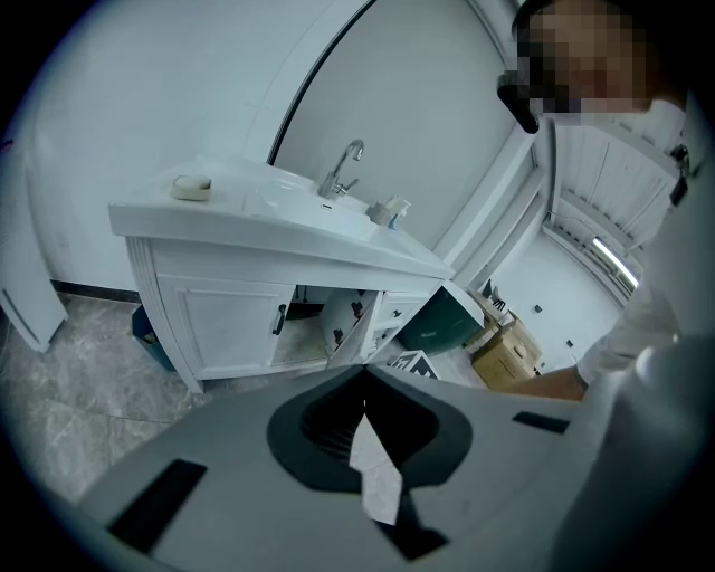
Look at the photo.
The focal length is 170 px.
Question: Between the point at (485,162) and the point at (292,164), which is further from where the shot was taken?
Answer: the point at (485,162)

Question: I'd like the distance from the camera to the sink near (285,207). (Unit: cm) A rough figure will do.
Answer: roughly 55 centimetres

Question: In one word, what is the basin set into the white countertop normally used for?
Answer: Washing

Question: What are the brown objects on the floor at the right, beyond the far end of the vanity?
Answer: Cardboard boxes

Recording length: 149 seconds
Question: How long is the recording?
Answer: The recording is 149 seconds long.

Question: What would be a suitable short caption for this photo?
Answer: White vanity with an open cabinet door

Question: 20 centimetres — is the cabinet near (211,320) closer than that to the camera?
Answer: nope

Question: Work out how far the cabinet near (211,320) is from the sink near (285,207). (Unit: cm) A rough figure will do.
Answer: roughly 44 centimetres

